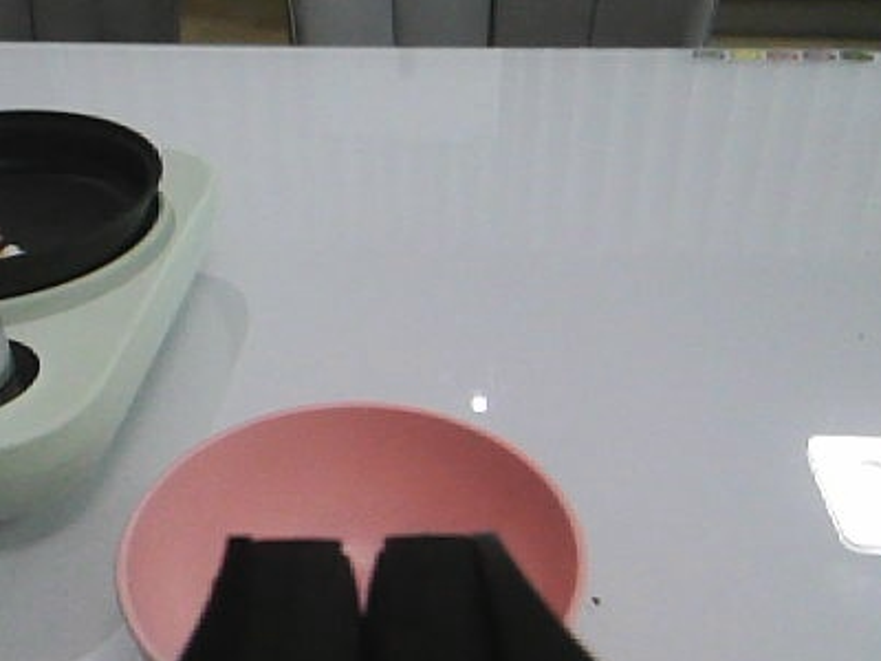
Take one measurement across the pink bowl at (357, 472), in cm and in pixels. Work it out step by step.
Real size ≈ 14.4 cm
Opposite edges: (119, 554), (562, 495)
Size in the image = sqrt((562 - 119)^2 + (554 - 495)^2) = 447 px
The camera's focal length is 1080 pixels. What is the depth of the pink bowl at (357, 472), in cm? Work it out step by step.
Distance = focal length * real size / size in the image = 1080 * 14.4 / 447 = 34.8 cm
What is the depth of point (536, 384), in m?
0.486
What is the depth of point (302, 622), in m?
0.093
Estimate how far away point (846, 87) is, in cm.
78.8
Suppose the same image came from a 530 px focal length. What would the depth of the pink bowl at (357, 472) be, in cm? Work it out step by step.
Distance = focal length * real size / size in the image = 530 * 14.4 / 447 = 17.1 cm
